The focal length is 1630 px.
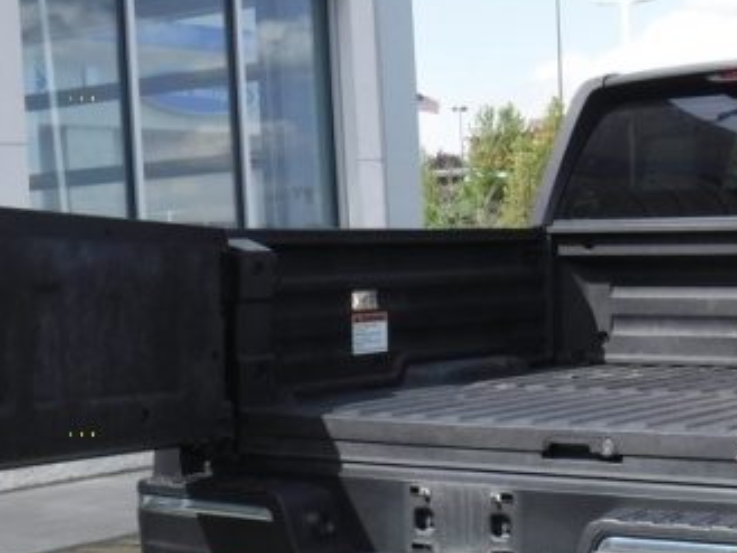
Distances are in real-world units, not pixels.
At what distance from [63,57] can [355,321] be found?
6.28 meters

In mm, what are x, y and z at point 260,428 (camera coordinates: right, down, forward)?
(-276, 395, 4249)

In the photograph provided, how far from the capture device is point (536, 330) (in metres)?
5.40

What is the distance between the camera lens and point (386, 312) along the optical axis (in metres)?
4.77

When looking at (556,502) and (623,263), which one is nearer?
(556,502)

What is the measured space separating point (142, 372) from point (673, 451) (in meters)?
1.27

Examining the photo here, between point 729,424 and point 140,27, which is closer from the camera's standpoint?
point 729,424

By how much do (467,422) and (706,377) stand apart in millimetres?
1262

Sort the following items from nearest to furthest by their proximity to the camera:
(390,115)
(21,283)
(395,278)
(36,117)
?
(21,283), (395,278), (36,117), (390,115)

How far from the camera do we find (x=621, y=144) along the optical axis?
556cm

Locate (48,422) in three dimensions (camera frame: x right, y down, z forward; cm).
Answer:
(-71, 32, 368)

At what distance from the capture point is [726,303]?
5.05m

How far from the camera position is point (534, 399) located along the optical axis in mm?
4372

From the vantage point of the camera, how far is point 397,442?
13.2 feet

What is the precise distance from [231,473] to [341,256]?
71cm

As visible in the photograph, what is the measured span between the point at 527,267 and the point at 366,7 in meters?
7.22

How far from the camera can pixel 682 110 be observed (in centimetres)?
542

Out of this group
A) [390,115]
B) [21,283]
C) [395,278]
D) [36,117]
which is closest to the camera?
[21,283]

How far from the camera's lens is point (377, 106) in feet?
40.6

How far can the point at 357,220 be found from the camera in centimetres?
1233

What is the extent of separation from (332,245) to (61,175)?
6.17 metres

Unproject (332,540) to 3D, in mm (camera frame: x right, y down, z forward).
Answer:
(-88, 657, 4056)

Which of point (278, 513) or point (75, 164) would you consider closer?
point (278, 513)
